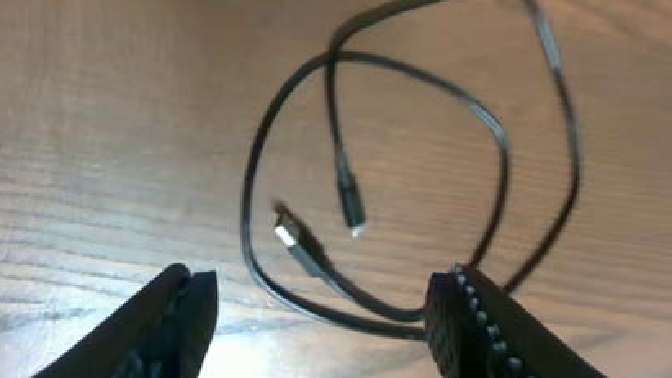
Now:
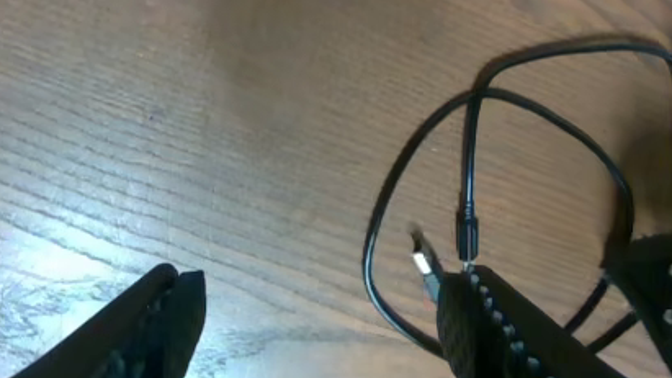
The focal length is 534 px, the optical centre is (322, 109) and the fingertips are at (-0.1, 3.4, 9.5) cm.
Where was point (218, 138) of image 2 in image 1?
[74, 152]
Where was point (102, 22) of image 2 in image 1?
out of view
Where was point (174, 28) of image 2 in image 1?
[6, 54]
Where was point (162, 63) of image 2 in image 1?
[1, 89]
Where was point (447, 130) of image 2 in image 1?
[309, 104]
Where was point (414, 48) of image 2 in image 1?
[259, 29]
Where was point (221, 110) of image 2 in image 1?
[72, 124]
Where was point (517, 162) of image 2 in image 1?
[390, 123]
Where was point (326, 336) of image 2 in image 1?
[226, 330]
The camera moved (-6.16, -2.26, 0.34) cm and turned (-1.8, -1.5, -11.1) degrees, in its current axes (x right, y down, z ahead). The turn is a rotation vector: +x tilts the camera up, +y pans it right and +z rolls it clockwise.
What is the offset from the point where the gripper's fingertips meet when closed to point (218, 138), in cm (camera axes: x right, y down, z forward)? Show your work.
In image 1: (74, 152)
Lens distortion: small
With the camera's turn undone = (74, 152) rotated by (1.8, 1.5, 11.1) degrees = (89, 88)
Parallax in x = 89 - 218 = -129 px
Pixels from centre = 89 - 322 = -233 px
Depth = (focal length · move right - pixels from centre · move ahead) / parallax = (534 · (-6.16) - (-233) · 0.34) / (-129) = (-3289.44 - (-79.22)) / (-129) = -3210.22 / (-129) = 24.9 cm
Right of the camera = (x - centre x) · depth / focal length = (218 - 322) · 24.9 / 534 = -4.8 cm
Down from the camera = (y - centre y) · depth / focal length = (138 - 109) · 24.9 / 534 = 1.4 cm
Offset = (right, down, depth) - fingertips = (-4.8, 1.4, 24.9) - (-0.1, 3.4, 9.5) = (-4.7, -2.0, 15.4) cm
Between the fingers? no
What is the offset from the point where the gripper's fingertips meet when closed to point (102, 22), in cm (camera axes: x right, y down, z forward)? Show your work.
In image 1: out of view, so can't triangulate
Depth ≈ 23.0 cm
Right of the camera = (x - centre x) · depth / focal length = (102 - 322) · 23.0 / 534 = -9.5 cm
Down from the camera = (y - centre y) · depth / focal length = (22 - 109) · 23.0 / 534 = -3.7 cm
Offset = (right, down, depth) - fingertips = (-9.5, -3.7, 23.0) - (-0.1, 3.4, 9.5) = (-9.4, -7.1, 13.5) cm
Between the fingers? no
